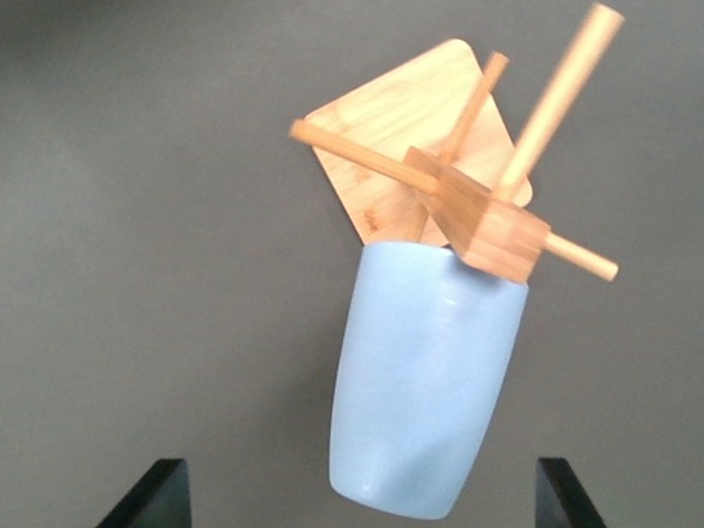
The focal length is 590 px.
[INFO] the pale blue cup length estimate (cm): 11
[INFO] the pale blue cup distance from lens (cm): 24
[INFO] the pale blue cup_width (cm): 7
